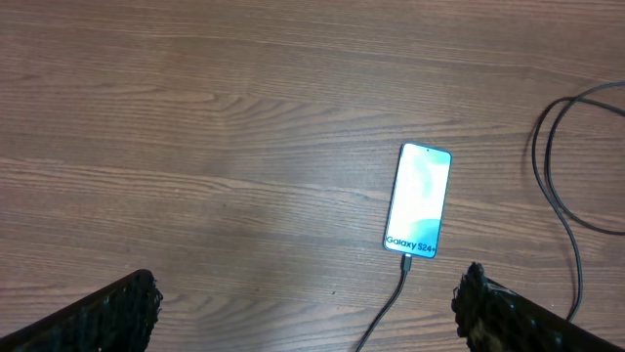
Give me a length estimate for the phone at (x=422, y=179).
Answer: 15.6 cm
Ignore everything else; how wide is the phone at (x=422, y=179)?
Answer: 7.5 cm
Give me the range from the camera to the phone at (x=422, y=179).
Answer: 45.7 cm
